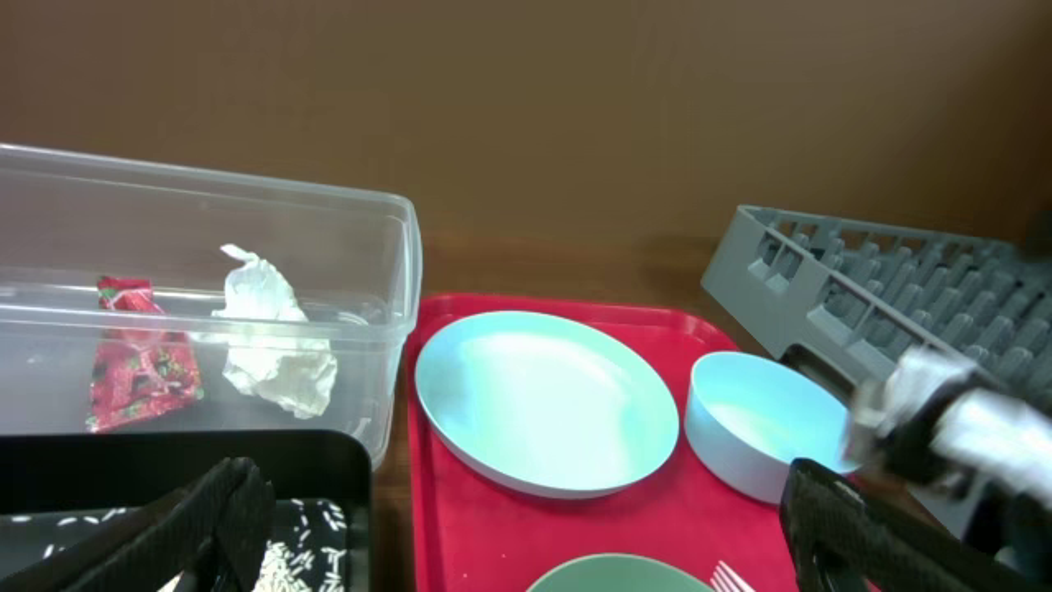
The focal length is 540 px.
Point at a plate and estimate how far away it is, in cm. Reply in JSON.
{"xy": [549, 405], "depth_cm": 38.4}
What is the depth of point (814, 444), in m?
0.379
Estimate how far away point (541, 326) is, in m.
0.452
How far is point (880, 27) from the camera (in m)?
0.608
